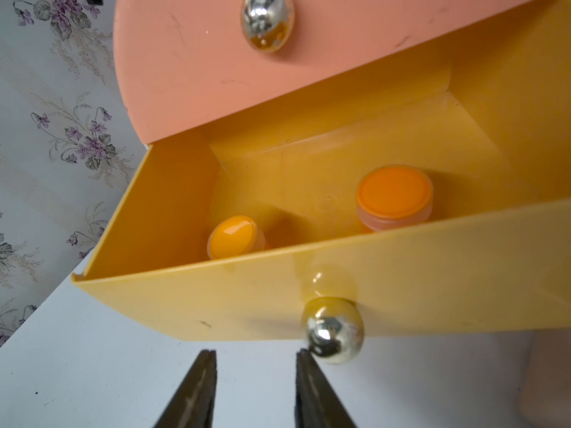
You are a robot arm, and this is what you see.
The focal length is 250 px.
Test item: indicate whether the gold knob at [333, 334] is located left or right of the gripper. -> right
